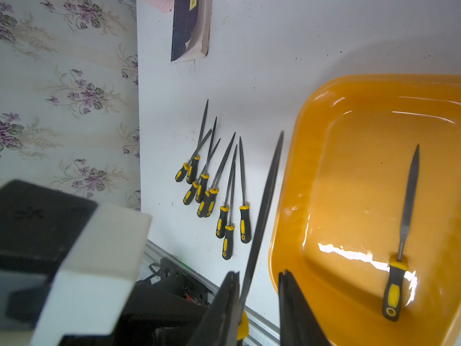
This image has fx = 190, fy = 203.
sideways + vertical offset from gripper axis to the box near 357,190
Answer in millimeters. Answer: 123 mm to the right and 35 mm down
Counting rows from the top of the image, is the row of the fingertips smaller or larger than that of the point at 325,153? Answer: larger
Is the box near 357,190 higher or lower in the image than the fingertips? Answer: higher
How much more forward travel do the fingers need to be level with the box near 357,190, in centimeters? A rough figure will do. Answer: around 14 cm
